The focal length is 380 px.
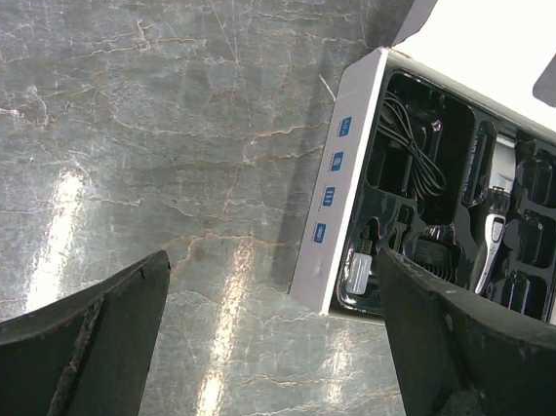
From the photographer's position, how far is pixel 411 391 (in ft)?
0.36

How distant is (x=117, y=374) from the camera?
10.0 centimetres

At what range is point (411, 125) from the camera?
0.34m

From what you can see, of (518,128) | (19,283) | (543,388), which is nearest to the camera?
(543,388)

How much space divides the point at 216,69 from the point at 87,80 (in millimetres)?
94

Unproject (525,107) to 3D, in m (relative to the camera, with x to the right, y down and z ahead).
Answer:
(0.219, -0.089, 0.336)

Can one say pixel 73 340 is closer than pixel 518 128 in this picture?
Yes

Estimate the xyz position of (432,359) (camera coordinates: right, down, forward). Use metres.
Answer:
(0.039, 0.038, 0.095)

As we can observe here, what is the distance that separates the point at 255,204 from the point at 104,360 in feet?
0.75

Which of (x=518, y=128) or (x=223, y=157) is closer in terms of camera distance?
(x=223, y=157)

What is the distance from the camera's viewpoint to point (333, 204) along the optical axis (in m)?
0.30

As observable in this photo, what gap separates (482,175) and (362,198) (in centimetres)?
13.4

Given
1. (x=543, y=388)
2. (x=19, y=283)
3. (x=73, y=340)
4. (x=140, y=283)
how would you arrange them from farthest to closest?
(x=19, y=283), (x=140, y=283), (x=73, y=340), (x=543, y=388)

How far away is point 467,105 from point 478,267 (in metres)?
0.15

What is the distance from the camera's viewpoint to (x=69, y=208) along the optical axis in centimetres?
26.5

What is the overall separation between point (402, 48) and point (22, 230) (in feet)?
0.97

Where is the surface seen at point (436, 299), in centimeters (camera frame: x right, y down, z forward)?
(3.9, 2.3, 9.3)

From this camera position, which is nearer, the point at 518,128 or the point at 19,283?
the point at 19,283

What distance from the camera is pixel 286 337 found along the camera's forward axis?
33.1 cm

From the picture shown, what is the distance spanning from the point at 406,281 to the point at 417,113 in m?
0.27

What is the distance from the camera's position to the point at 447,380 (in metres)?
0.09

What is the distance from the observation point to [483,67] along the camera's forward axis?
30.3 centimetres

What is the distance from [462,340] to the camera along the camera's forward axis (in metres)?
0.08
